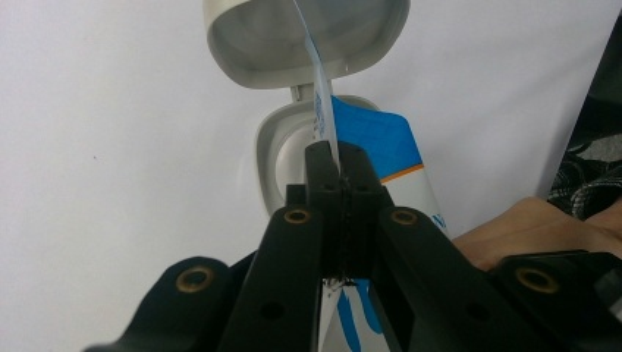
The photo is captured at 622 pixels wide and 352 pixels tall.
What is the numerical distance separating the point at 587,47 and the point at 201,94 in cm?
33.5

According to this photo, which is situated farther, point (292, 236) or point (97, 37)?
point (97, 37)

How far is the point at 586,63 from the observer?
27.2 centimetres

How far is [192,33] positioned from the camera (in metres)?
0.28

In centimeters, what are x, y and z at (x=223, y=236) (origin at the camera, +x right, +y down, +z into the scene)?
(-7.3, 5.1, 26.8)

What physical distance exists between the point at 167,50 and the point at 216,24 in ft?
0.66

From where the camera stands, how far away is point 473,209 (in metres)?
0.27

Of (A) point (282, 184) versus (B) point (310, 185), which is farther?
(A) point (282, 184)

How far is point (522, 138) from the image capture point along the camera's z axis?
0.27 metres

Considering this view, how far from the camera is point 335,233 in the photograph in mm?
88

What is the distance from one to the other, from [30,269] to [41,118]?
130 mm

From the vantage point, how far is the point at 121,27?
0.905 ft

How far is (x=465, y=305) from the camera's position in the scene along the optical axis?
0.173ft

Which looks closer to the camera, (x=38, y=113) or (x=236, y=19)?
(x=236, y=19)

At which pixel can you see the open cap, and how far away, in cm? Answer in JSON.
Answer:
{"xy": [299, 35], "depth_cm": 13.2}

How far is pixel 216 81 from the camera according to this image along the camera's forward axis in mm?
273

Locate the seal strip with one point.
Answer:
[320, 96]

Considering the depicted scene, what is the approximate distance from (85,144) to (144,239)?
9.7 cm

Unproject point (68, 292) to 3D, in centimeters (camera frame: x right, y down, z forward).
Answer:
(-20.5, 9.8, 26.7)
